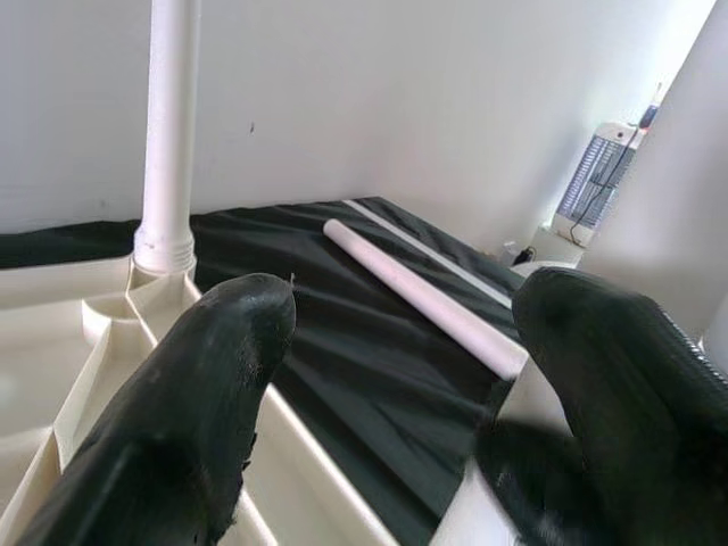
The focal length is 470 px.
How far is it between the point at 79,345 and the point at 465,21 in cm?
74.1

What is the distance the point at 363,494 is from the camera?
0.974ft

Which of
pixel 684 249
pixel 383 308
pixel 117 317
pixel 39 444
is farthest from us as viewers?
pixel 383 308

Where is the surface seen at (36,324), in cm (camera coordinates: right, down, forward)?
(-24.2, 4.1, 33.5)

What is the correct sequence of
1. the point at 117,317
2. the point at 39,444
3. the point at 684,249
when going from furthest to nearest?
the point at 117,317
the point at 39,444
the point at 684,249

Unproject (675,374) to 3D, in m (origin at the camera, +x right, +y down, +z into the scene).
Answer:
(0.040, 0.014, 0.061)

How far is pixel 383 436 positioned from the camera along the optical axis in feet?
1.172

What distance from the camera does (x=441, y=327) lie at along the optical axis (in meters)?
0.505

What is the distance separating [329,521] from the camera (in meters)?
0.266

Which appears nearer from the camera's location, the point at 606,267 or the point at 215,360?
the point at 215,360

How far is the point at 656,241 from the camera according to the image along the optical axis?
9.9 centimetres

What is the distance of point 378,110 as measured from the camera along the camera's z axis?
75.2 centimetres

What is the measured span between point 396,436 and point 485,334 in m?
0.164

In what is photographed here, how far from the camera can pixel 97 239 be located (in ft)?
1.540

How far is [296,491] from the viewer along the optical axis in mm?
278

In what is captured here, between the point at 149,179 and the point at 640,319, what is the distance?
37.7 cm

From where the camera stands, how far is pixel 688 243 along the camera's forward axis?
9.6 centimetres

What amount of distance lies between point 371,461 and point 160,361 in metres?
0.295

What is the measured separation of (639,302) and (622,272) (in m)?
0.032

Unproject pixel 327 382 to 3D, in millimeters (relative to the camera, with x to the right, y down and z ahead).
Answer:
(-36, 96, 393)

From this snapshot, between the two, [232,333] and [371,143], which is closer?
[232,333]

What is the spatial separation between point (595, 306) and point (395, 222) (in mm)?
713

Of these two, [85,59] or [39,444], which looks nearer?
[39,444]
